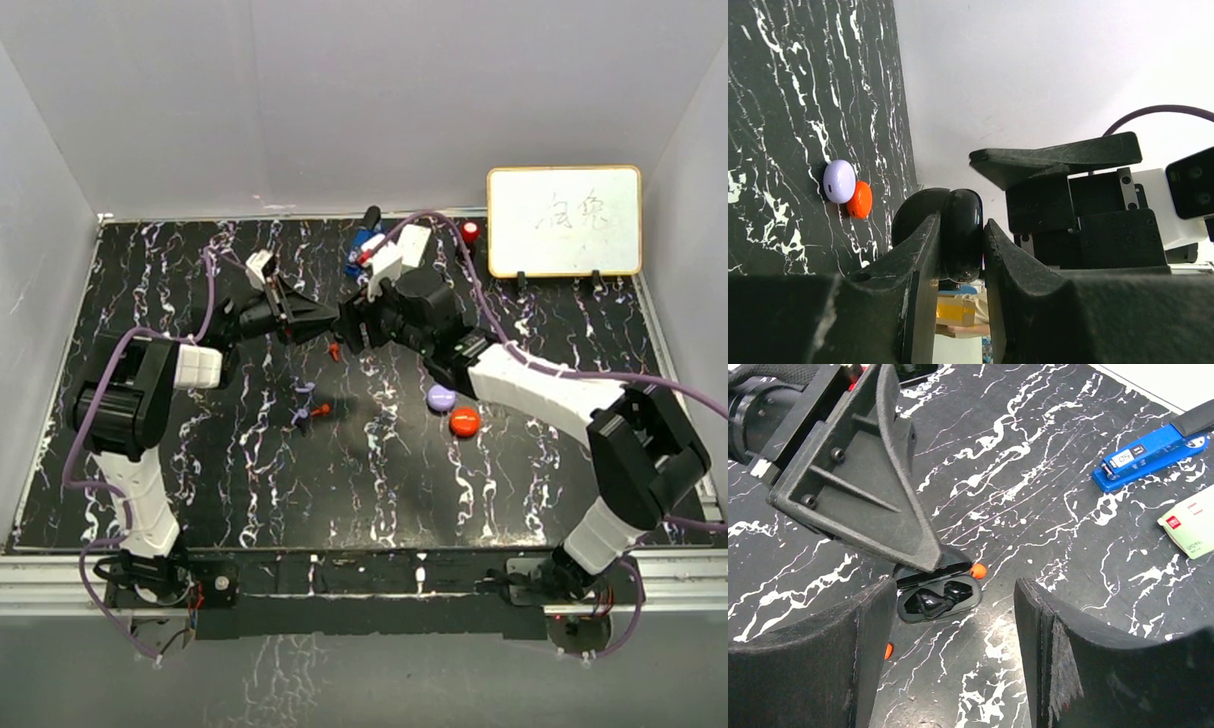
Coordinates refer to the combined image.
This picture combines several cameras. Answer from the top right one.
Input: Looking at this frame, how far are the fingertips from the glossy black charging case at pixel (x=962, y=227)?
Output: 14 millimeters
